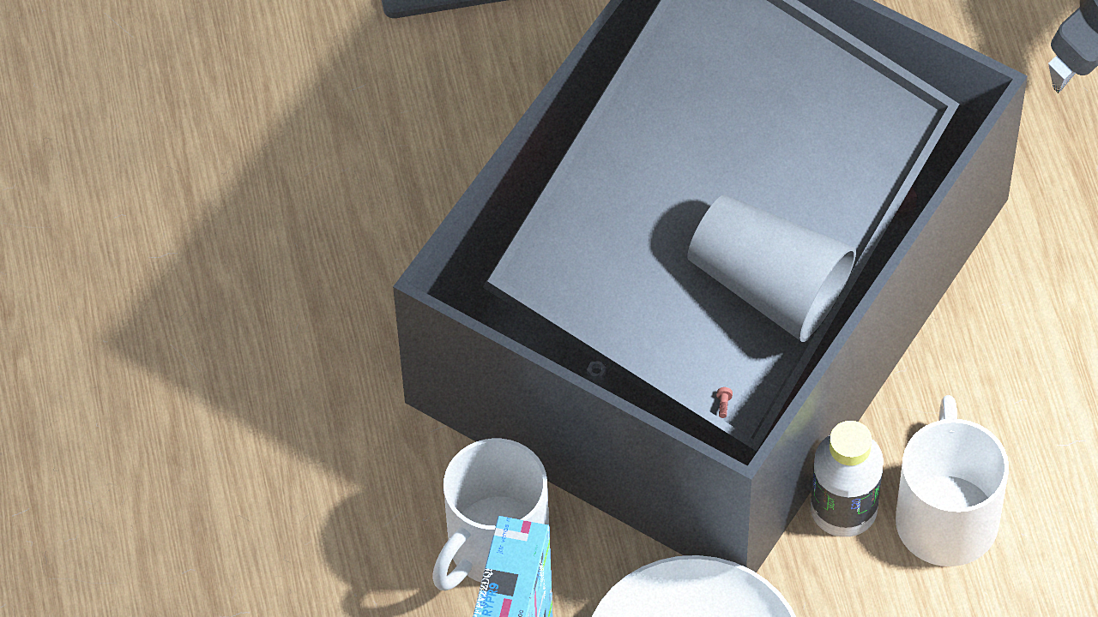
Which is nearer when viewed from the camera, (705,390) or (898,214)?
(705,390)

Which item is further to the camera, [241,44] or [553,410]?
[241,44]

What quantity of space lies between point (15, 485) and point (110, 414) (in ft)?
0.299

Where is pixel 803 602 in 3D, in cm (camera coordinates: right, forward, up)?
(18.7, 280.5, -21.6)

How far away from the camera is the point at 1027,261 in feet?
9.686

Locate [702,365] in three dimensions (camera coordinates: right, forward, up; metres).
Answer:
(0.112, 2.796, -0.042)

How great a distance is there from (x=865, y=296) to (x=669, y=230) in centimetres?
16.3

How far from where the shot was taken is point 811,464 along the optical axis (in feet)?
9.222

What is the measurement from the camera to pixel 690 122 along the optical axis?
2835 millimetres

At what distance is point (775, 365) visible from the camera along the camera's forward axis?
280.7 cm

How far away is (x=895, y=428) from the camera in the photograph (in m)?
2.879

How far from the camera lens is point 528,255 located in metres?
2.788

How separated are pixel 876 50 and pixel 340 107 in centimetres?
44.9

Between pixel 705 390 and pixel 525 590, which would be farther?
pixel 705 390

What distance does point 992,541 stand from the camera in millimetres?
2822

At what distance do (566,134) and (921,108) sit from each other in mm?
270

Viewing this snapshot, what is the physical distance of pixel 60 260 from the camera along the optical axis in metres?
2.969
